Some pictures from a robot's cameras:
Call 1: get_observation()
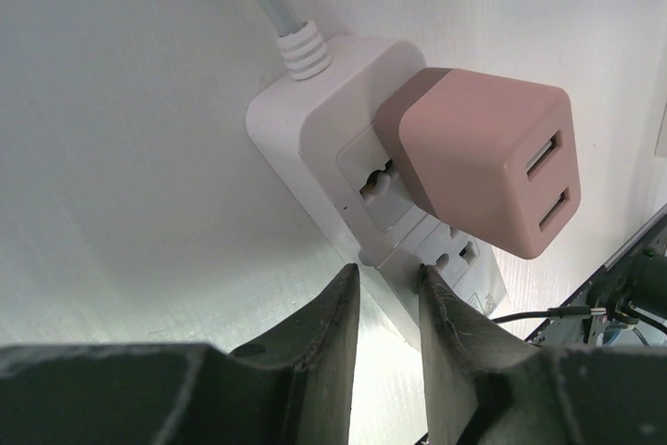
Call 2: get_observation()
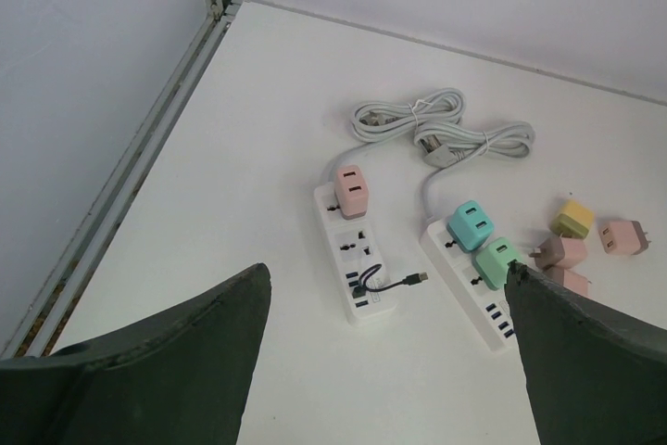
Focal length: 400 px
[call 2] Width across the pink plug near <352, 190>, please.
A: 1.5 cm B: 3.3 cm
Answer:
B
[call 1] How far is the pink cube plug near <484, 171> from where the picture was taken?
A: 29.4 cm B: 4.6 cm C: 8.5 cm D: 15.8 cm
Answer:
C
